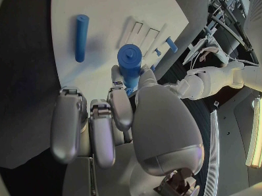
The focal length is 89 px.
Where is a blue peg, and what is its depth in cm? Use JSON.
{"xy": [81, 39], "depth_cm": 8.4}
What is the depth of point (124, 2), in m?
0.096
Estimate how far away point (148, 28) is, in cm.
14.4
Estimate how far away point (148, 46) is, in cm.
19.3
